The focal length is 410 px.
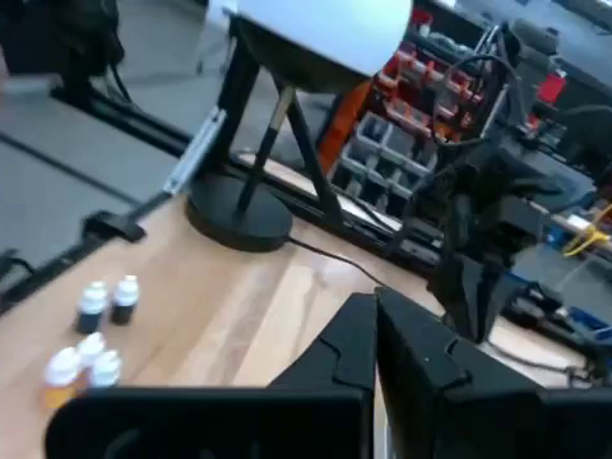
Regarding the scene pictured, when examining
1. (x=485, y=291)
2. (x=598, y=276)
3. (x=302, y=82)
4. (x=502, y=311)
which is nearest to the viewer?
(x=485, y=291)

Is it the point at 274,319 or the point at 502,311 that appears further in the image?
the point at 502,311

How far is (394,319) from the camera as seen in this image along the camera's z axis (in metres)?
0.084

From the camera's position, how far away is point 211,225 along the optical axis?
0.531 metres

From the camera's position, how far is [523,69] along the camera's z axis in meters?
0.509

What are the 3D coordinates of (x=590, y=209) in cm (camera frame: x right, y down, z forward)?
(157.4, -10.9, 218.0)

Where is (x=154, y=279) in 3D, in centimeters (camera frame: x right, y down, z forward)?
(-15.4, 5.2, 43.6)

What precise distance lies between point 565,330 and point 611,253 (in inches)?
69.96

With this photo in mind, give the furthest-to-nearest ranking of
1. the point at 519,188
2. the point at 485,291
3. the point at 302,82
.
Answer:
1. the point at 302,82
2. the point at 519,188
3. the point at 485,291

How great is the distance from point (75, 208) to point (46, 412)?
1715 mm

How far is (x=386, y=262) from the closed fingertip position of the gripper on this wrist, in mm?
576

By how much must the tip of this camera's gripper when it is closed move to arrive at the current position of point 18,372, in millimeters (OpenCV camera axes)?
(-221, 82, 197)

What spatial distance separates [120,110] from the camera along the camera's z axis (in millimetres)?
699

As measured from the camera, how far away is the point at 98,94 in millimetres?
687

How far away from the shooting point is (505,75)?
0.521m

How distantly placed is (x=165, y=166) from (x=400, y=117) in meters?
1.328

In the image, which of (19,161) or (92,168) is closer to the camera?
(19,161)

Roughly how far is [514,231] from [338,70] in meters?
0.245

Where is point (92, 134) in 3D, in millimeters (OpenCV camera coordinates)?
(-1177, -526, 2378)

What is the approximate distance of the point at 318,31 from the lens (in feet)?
1.338

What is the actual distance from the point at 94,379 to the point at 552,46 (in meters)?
0.617

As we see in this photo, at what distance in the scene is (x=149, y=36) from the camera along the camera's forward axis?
382.1cm

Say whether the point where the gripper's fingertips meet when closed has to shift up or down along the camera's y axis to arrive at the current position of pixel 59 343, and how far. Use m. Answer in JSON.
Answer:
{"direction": "down", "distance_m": 0.070}

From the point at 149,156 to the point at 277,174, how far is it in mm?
1902

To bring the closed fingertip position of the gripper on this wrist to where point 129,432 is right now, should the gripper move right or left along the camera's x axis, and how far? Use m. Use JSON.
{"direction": "left", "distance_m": 0.034}

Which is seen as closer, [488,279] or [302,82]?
[488,279]

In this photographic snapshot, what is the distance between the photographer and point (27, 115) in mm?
2274
